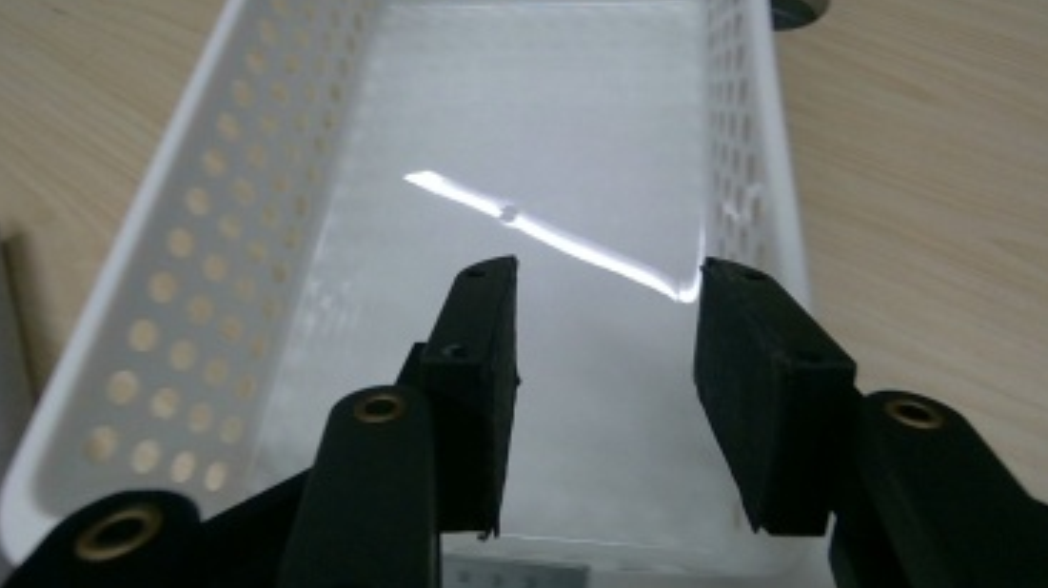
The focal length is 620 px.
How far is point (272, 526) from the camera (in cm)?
6.2
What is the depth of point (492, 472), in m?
0.076
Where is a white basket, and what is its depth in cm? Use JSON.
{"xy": [478, 95], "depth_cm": 27.2}
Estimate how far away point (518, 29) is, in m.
0.288
